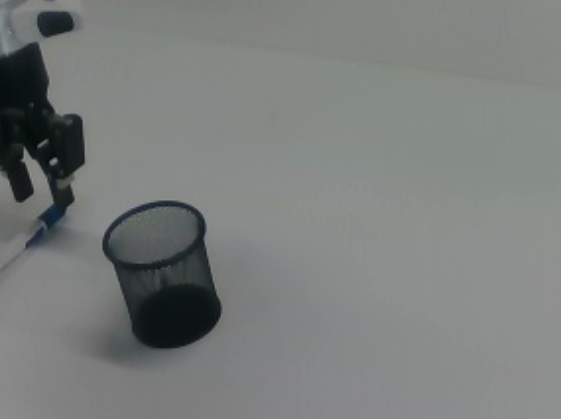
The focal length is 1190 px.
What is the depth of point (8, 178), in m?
1.20
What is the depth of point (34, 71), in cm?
112.5
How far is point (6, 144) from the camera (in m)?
1.19
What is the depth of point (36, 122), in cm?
113.6
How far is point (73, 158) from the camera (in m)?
1.16
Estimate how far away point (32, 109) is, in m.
1.13
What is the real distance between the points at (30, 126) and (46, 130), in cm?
1.9
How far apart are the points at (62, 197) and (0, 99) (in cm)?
12.5
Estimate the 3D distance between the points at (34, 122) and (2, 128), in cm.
4.3
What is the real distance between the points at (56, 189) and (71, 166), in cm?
3.7
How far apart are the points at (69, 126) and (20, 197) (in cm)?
13.0
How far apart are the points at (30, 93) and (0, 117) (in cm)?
5.5
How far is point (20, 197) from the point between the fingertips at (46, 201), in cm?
2.8
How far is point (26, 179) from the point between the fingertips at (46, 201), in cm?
3.3
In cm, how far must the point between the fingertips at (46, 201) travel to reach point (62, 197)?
3.6
